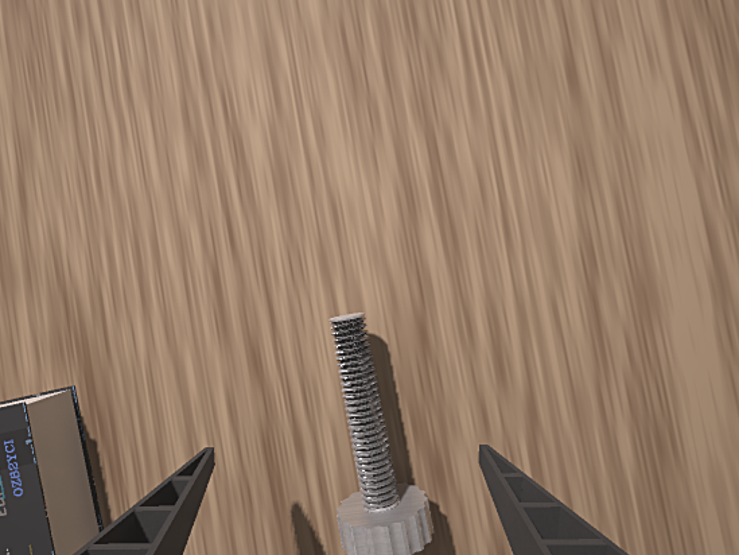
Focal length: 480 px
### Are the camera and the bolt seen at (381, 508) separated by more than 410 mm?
no

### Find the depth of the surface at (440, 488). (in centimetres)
22.1 cm

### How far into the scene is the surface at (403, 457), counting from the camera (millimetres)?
222 mm

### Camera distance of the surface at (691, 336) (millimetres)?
212 mm

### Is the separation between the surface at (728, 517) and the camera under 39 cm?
yes

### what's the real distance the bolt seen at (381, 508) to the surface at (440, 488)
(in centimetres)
3.6 cm

